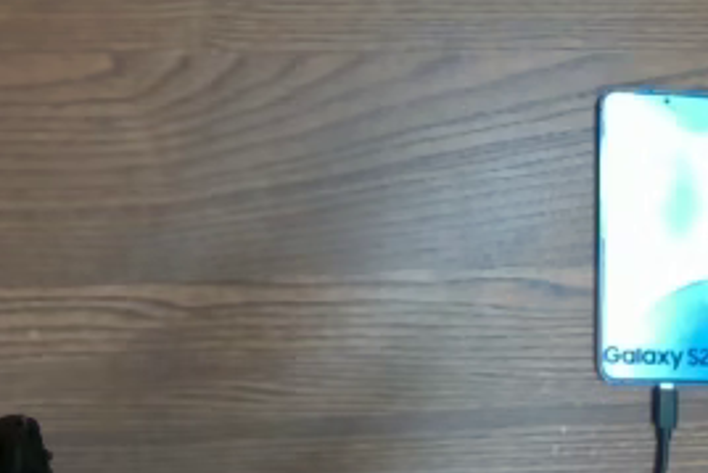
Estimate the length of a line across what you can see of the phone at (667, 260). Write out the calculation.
True size ≈ 15.5 cm
Endpoints: (667, 93), (667, 381)
Size in pixels = 381 - 93 = 288 px
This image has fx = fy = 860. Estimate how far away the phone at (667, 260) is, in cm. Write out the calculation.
Distance = focal length * true size / size in pixels = 860 * 15.5 / 288 = 46.3 cm
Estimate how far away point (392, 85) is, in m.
0.469
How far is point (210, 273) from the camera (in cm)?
44.0
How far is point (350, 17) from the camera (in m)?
0.472
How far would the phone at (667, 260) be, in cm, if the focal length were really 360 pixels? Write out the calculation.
Distance = focal length * true size / size in pixels = 360 * 15.5 / 288 = 19.4 cm
